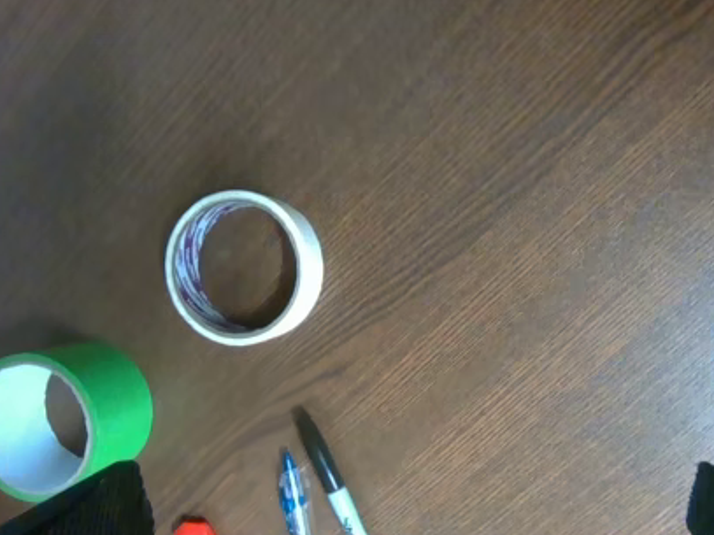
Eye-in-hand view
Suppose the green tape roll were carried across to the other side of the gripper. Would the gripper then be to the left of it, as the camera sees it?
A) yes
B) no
A
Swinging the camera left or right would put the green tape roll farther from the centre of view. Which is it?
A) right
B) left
A
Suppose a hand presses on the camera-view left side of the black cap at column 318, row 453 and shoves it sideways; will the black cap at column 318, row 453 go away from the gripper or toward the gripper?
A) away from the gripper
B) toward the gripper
B
